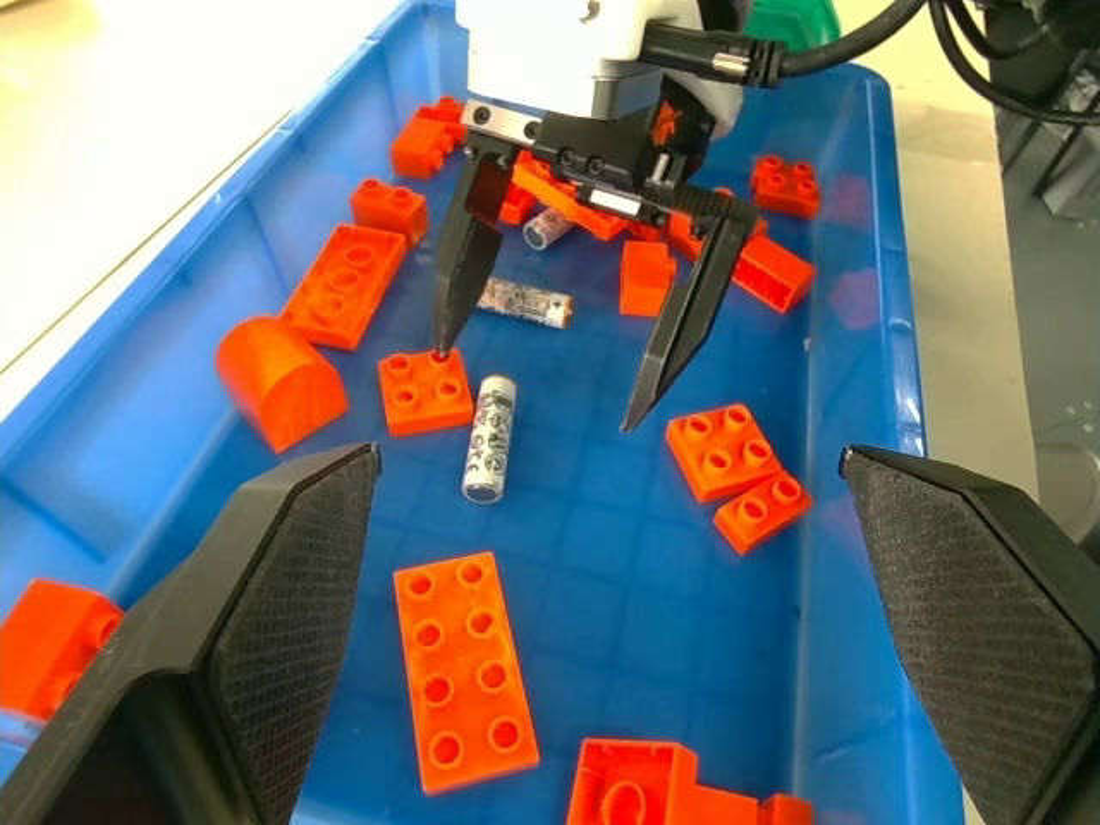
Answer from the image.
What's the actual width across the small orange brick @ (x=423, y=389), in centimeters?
3.1

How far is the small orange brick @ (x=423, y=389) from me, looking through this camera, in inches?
9.7

